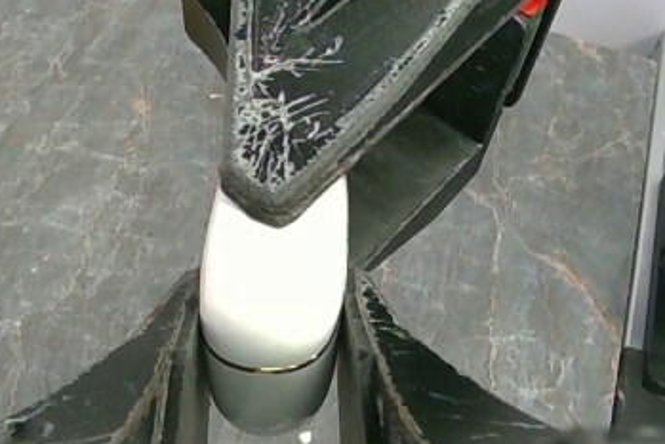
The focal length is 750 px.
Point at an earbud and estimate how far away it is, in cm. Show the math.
Pixel: (273, 282)
Opposite edges: (201, 305), (342, 305)
Apparent size = 342 - 201 = 141 px
True size ≈ 2.2 cm
Distance from the camera = focal length * true size / apparent size = 750 * 2.2 / 141 = 11.7 cm
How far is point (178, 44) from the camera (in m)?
0.628
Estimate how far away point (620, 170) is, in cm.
55.7
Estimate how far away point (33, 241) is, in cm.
47.0
